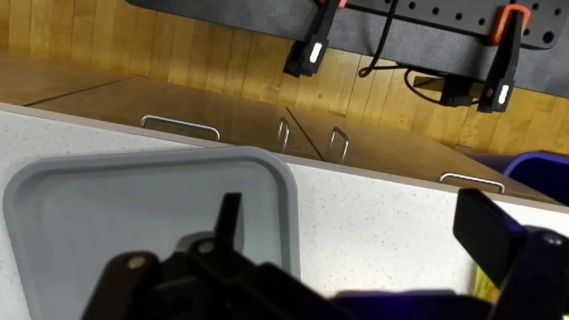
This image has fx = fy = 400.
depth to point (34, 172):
38.5 cm
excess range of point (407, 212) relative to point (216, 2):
8.2 cm
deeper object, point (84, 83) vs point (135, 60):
Point (135, 60)
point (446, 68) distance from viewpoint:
41.5 cm
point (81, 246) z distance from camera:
42.9 cm
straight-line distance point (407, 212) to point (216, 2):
30.5 cm
